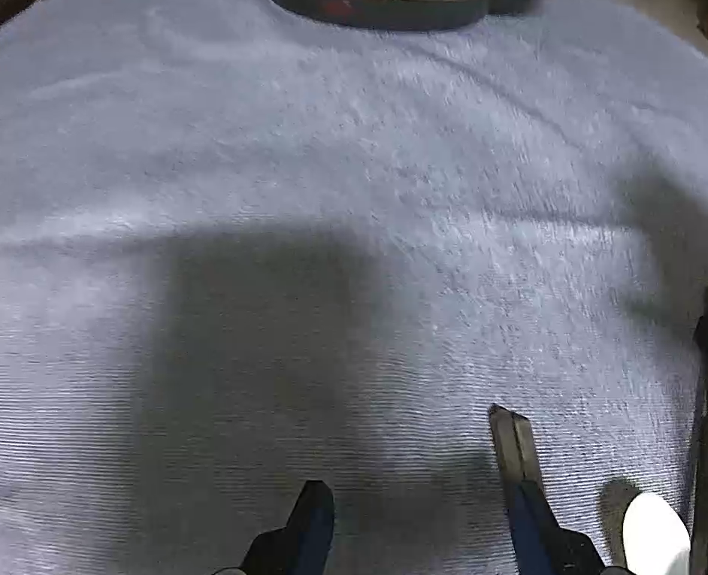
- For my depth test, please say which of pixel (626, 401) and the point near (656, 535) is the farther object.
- pixel (626, 401)
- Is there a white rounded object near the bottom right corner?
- Yes, there is.
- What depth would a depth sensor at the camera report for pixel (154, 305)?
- 172 millimetres
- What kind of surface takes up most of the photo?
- A wrinkled grey cloth
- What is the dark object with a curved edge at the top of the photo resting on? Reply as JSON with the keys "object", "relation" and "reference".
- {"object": "dark object with a curved edge", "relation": "on", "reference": "grey cloth"}
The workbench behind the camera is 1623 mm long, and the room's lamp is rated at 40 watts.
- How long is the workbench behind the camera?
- The workbench behind the camera is 1623 mm long.
